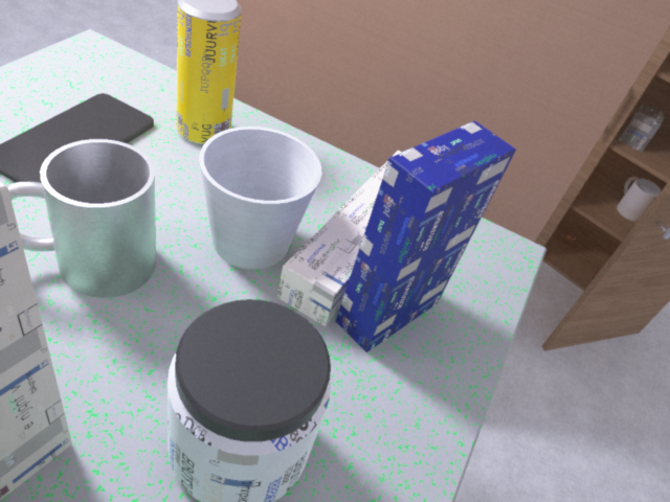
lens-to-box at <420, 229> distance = 35.3cm.
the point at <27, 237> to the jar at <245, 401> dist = 23.4cm.
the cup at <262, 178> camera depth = 49.5cm.
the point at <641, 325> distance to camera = 144.0cm.
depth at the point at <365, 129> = 85.8cm.
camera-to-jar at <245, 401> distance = 28.6cm.
